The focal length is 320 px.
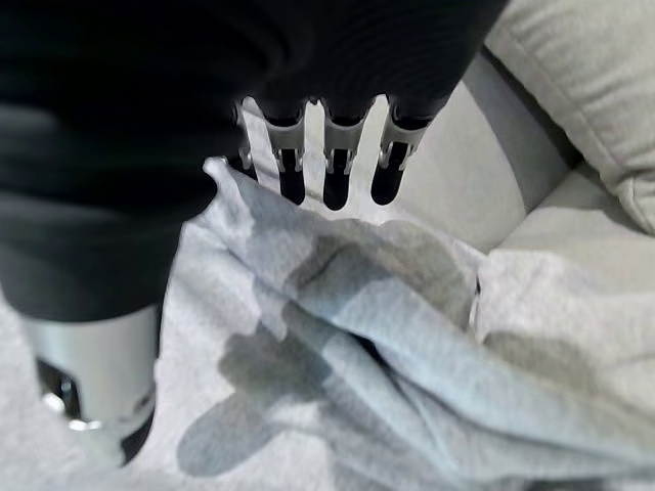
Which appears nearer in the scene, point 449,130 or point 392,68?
point 392,68

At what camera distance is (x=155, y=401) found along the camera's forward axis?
0.074 metres

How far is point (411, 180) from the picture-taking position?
38.4 cm

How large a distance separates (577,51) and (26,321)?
0.412 metres

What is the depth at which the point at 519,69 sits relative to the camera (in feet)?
1.073

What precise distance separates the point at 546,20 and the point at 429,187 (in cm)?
17.7

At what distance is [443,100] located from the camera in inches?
3.62

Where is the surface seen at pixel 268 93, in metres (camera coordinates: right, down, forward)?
(-0.011, -0.041, 0.080)

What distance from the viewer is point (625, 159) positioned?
29.9cm

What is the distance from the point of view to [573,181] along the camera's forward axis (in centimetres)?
42.3

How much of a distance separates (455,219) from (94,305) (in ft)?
1.382

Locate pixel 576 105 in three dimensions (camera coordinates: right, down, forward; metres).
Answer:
(0.251, -0.147, 0.305)

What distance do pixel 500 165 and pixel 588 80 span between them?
0.128 m

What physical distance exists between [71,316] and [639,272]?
39.2 centimetres

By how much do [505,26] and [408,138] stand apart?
291 mm

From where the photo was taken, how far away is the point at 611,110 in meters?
0.288

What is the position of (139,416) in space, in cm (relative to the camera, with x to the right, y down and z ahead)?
(-3.7, 3.3, 6.9)

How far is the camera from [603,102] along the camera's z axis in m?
0.288

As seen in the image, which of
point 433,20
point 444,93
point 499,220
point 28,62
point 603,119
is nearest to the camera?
point 28,62

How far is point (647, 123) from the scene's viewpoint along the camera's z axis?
27.3cm

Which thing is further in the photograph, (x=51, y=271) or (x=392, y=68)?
(x=392, y=68)

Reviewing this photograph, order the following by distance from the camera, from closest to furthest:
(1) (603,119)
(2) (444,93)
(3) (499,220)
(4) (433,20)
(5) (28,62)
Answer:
(5) (28,62)
(4) (433,20)
(2) (444,93)
(1) (603,119)
(3) (499,220)

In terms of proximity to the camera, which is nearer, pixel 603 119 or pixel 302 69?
pixel 302 69
